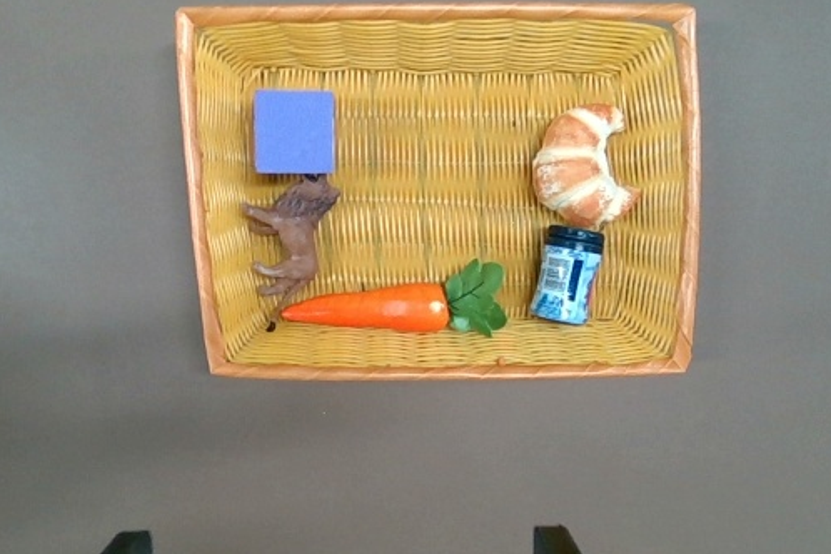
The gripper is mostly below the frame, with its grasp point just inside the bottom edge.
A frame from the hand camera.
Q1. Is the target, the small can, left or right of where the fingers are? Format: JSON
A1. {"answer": "right"}

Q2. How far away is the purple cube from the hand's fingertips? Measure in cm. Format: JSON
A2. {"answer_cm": 38.2}

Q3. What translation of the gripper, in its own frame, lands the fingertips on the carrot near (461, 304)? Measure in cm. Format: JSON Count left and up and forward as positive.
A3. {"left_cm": -7.5, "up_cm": 1.4, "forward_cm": 38.1}

